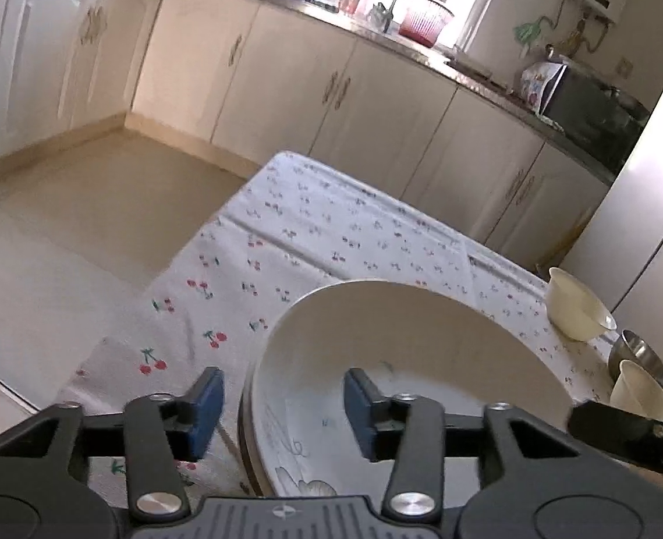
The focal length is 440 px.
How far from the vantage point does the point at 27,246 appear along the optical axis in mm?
931

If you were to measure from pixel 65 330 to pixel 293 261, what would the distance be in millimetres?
707

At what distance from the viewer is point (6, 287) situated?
80.9 cm

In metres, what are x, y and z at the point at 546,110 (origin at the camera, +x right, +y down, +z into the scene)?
(0.809, -0.599, 1.484)

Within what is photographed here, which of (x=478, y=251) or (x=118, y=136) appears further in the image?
(x=118, y=136)

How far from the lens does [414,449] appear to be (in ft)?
0.265

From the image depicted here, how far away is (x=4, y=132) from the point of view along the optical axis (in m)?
0.986

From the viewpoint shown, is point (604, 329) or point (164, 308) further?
point (604, 329)

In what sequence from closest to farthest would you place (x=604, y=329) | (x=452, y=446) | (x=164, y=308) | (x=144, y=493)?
(x=144, y=493)
(x=452, y=446)
(x=164, y=308)
(x=604, y=329)

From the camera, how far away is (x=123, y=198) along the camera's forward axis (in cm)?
126.8

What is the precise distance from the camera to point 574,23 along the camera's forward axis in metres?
1.571

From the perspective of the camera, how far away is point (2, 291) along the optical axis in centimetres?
79.2

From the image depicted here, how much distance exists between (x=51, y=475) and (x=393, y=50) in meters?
1.570

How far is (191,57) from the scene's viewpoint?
1500mm

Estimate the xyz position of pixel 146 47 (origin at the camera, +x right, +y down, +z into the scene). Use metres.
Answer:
(-0.694, -0.873, 1.494)

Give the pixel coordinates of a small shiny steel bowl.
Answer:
[639,353]

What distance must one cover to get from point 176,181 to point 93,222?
0.418m

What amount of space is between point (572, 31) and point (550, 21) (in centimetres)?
10.9
